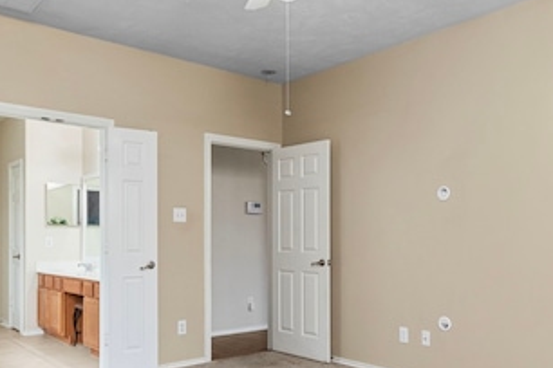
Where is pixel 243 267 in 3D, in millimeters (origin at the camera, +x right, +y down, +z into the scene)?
(-412, 1060, 6692)

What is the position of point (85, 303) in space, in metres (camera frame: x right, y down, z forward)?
(-1.87, 1.19, 5.29)

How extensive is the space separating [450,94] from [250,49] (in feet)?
5.50

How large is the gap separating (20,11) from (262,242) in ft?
12.5

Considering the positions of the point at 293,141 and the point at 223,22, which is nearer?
the point at 223,22

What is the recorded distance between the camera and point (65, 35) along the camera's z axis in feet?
14.4

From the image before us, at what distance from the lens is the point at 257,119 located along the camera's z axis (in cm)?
548

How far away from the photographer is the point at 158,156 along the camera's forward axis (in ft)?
15.6

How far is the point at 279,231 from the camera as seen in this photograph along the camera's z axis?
5.42 m

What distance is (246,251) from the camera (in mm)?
6729

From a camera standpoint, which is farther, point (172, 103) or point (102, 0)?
point (172, 103)

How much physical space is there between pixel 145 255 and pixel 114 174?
28.1 inches

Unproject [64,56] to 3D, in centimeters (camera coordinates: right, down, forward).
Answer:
(-163, -96, 436)

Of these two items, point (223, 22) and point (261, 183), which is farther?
point (261, 183)

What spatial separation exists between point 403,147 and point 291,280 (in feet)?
5.54

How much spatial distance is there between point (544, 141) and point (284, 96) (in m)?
2.71

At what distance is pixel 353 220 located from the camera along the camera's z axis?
4888 millimetres

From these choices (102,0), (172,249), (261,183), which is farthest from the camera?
(261,183)

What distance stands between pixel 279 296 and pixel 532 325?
249 cm

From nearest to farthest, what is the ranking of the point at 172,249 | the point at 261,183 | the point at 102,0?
1. the point at 102,0
2. the point at 172,249
3. the point at 261,183

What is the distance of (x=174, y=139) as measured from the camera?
4896mm

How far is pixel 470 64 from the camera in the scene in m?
4.10

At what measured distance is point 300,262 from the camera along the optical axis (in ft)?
16.9
